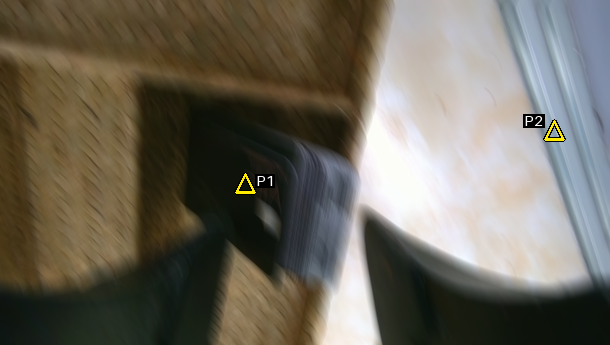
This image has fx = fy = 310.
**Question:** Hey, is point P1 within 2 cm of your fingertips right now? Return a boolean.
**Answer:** false

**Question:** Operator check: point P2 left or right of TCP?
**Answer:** right

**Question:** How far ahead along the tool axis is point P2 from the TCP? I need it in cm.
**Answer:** 7.1 cm

